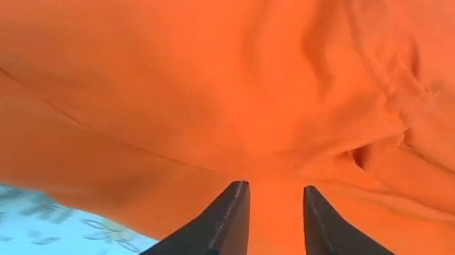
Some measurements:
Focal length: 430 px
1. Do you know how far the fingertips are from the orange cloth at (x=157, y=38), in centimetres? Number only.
9.8
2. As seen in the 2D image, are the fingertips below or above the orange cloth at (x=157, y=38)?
below
